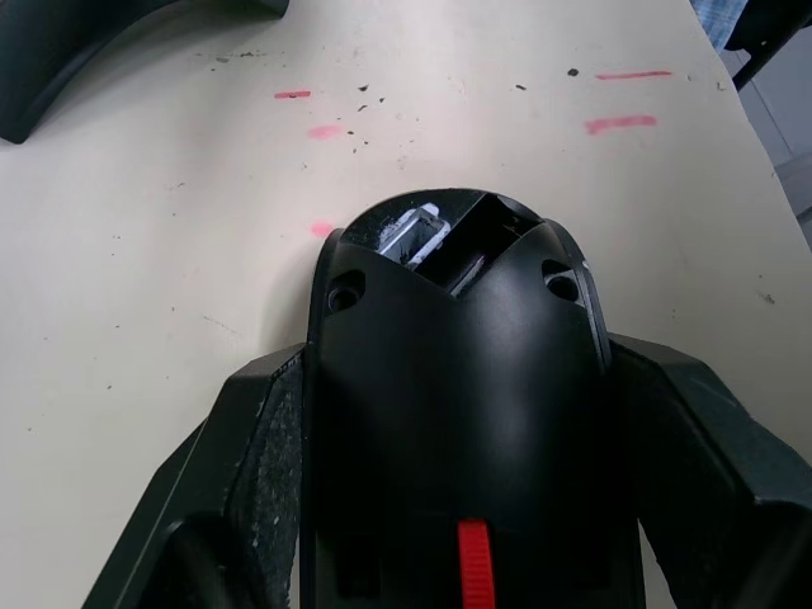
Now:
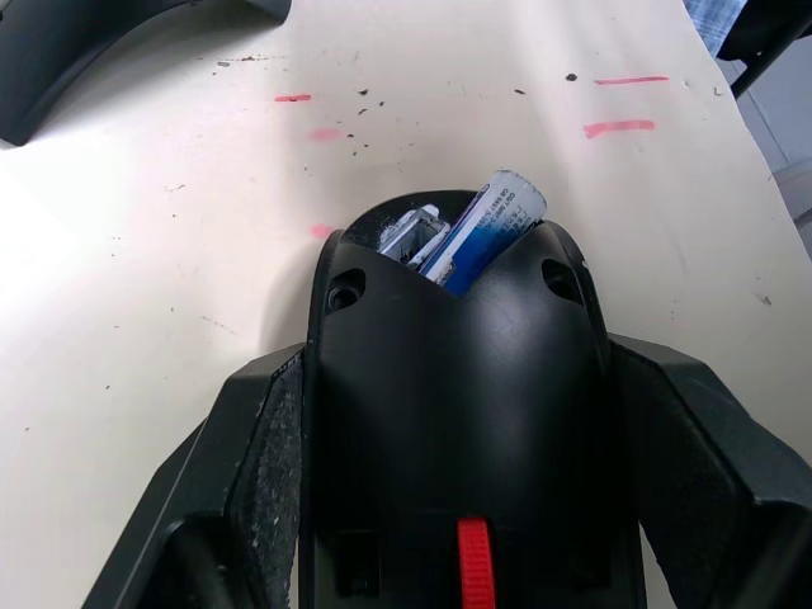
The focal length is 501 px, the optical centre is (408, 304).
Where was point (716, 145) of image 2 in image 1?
[719, 141]
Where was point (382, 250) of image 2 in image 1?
[381, 250]
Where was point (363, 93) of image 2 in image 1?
[363, 89]
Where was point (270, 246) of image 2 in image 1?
[270, 245]
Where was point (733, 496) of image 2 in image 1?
on the gripper
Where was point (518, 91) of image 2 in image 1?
[519, 87]
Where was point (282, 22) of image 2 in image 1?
[280, 17]
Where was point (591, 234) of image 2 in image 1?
[593, 232]
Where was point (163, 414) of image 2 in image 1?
[163, 414]
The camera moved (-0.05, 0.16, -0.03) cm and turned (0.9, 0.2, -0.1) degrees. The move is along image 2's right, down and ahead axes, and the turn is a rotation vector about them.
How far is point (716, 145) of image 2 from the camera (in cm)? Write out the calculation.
Match in image 1: (719, 141)
Lens distortion: small
With the camera's turn undone = (719, 141) rotated by (-0.9, -0.2, 0.1) degrees = (715, 151)
Disparity in y = 151 − 145 = 6 px, too small to triangulate
Depth by eye ≈ 14.4 cm
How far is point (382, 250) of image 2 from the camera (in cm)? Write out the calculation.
Match in image 1: (381, 250)
Lens distortion: small
With the camera's turn undone = (381, 250) rotated by (-0.9, -0.2, 0.1) degrees = (379, 258)
Disparity in y = 258 − 250 = 8 px, too small to triangulate
Depth by eye ≈ 10.0 cm
